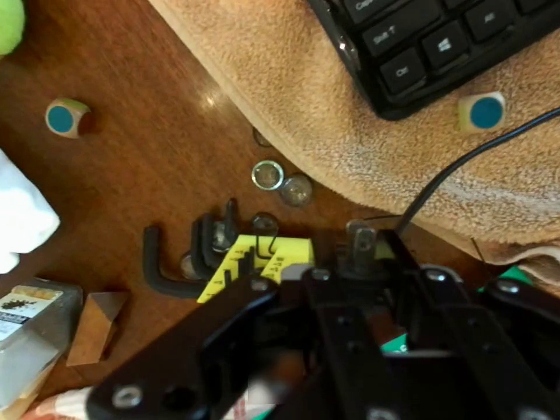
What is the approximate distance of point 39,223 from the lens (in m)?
0.26

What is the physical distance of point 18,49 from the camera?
0.27 meters

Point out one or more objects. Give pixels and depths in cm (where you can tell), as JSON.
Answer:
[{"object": "glass jar", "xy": [14, 338]}, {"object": "towel", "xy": [259, 64], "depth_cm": 24.4}, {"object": "cable", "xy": [440, 176]}]

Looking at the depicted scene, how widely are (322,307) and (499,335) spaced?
39mm

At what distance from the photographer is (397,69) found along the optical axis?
0.23m

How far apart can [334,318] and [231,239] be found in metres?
0.18

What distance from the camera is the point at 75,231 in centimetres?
29.5

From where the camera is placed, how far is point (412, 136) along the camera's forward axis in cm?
24.8

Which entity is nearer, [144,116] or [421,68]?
[421,68]

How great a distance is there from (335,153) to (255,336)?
5.89 inches

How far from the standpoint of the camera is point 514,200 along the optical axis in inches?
9.71

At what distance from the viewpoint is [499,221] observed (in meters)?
0.25

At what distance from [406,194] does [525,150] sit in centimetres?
7.2

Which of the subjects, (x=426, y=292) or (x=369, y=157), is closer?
(x=426, y=292)

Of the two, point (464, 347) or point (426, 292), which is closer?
point (464, 347)

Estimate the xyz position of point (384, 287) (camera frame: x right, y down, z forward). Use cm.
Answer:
(3.7, 2.8, 15.3)

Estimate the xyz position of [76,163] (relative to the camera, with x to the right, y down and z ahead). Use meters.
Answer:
(-0.135, -0.031, 0.281)

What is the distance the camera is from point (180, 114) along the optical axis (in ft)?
0.87
